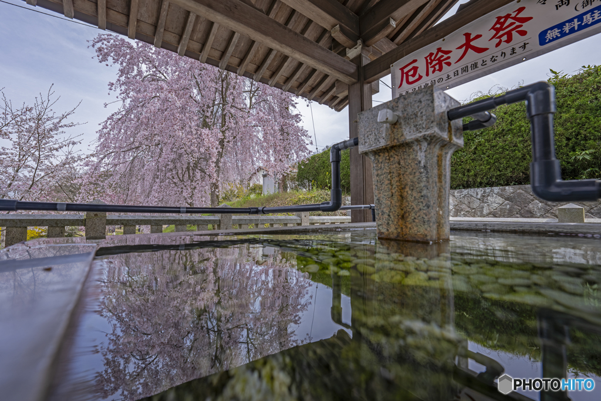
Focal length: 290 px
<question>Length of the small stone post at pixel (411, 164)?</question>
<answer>About 35.0 cm</answer>
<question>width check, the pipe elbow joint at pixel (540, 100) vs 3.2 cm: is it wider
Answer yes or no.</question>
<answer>Yes</answer>
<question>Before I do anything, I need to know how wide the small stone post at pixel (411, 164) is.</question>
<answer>About 21.6 cm</answer>
